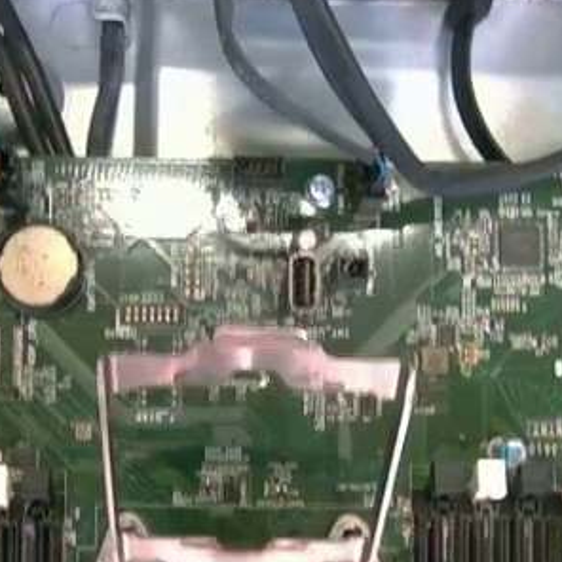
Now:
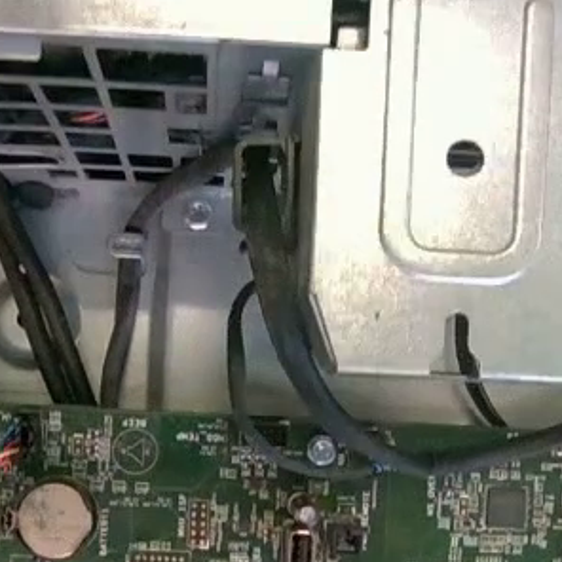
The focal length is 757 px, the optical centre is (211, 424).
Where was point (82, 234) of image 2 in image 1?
[63, 8]
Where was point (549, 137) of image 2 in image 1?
out of view
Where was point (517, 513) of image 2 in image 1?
[531, 251]
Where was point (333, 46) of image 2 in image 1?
out of view
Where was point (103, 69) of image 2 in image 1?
out of view
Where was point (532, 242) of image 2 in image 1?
out of view
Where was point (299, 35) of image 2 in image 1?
out of view
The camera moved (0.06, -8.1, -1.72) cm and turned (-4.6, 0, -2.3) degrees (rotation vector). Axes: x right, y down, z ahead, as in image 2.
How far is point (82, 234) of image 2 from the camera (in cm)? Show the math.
Match in image 1: (63, 8)
Lens distortion: small
Corrected for the turn = (63, 8) rotated by (4.6, 0, 2.3) degrees = (75, -81)
Disparity in y = -81 - 234 = -315 px
Pixels from centre = -81 - 424 = -505 px
Depth = (focal length · move down - pixels from centre · move ahead) / disparity = (757 · (-8.1) - (-505) · (-1.72)) / (-315) = (-6131.7 - 868.6) / (-315) = -7000.3 / (-315) = 22.2 cm
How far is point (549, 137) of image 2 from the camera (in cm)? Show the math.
Match in image 1: out of view, so can't triangulate
Estimated depth ≈ 12.2 cm
